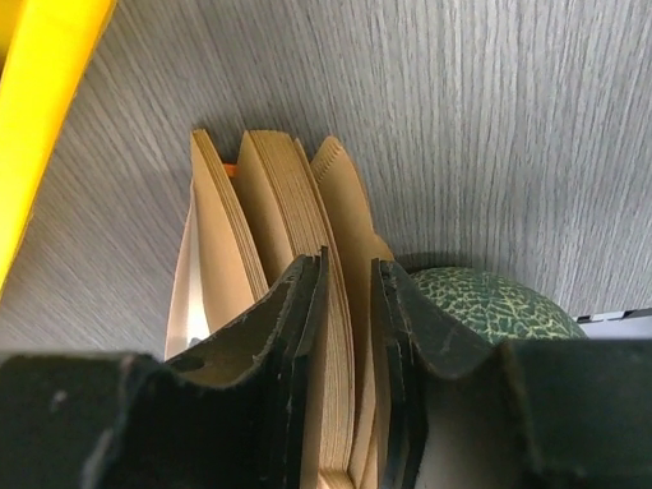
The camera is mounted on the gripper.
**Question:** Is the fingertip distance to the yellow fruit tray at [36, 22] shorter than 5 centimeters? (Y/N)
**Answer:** N

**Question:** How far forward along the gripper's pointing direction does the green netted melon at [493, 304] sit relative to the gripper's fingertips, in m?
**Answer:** 0.010 meters

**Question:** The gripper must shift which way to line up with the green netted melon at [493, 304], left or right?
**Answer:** right

